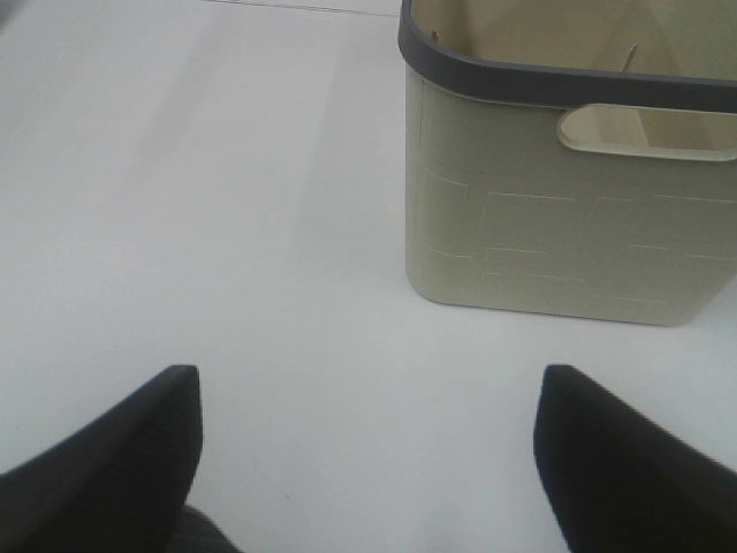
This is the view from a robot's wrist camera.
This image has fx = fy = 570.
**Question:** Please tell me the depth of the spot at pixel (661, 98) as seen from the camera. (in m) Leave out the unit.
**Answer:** 0.251

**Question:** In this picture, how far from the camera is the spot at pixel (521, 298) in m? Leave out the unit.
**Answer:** 0.392

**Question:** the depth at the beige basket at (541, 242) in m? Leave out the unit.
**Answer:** 0.339

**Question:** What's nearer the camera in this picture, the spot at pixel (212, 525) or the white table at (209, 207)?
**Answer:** spot at pixel (212, 525)

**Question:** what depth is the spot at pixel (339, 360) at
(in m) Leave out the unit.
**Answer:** 0.386

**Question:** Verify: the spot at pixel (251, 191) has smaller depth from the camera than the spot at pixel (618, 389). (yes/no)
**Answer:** no

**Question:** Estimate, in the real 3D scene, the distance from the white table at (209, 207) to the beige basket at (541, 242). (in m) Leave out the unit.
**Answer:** 0.268

